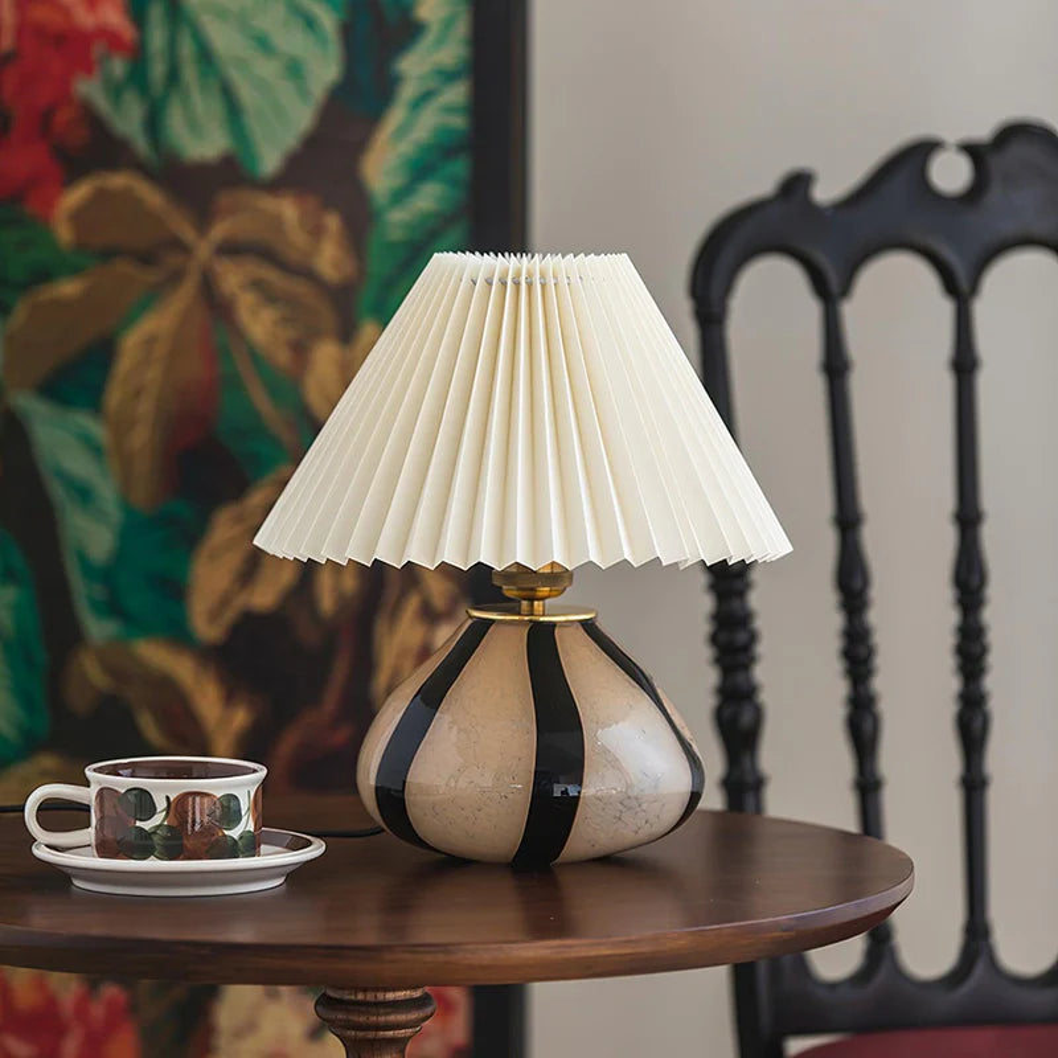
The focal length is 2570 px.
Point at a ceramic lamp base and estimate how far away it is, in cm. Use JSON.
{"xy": [529, 747], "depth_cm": 144.1}
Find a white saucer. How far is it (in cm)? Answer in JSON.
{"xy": [187, 869], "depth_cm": 138.7}
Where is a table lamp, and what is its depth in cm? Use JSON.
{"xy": [534, 501], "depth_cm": 141.1}
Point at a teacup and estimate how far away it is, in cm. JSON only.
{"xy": [160, 810], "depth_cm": 140.3}
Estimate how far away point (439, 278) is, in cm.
148.8
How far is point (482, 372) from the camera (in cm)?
144.7
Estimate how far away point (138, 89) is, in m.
1.98
